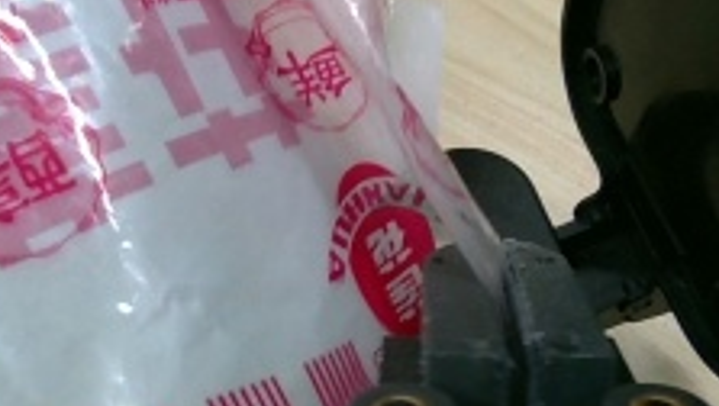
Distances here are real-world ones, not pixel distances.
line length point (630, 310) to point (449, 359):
5.8 cm
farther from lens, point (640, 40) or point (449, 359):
point (640, 40)
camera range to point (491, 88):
25.7 cm
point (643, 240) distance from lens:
11.8 cm
